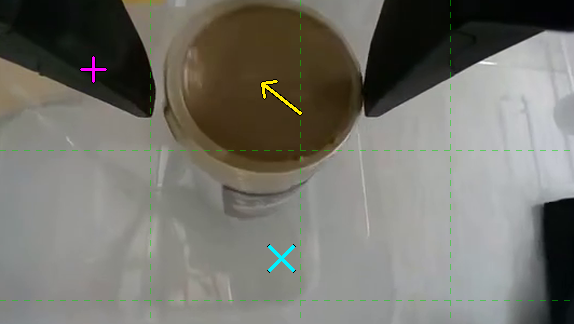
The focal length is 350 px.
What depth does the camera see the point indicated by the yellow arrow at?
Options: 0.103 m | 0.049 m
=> 0.103 m
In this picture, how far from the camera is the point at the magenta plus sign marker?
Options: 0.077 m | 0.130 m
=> 0.077 m
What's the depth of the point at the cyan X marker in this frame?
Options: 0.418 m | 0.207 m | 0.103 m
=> 0.207 m
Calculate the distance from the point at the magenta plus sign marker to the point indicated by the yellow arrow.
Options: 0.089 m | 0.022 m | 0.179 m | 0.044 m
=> 0.044 m
